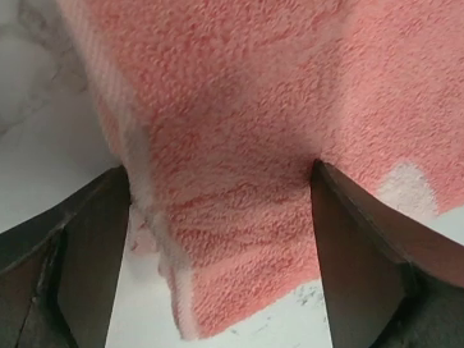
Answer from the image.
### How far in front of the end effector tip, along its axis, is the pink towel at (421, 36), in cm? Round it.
3 centimetres

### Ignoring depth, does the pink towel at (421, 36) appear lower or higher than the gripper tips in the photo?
higher

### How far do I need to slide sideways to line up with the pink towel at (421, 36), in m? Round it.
right 0.06 metres

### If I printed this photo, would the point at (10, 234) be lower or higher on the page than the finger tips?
lower

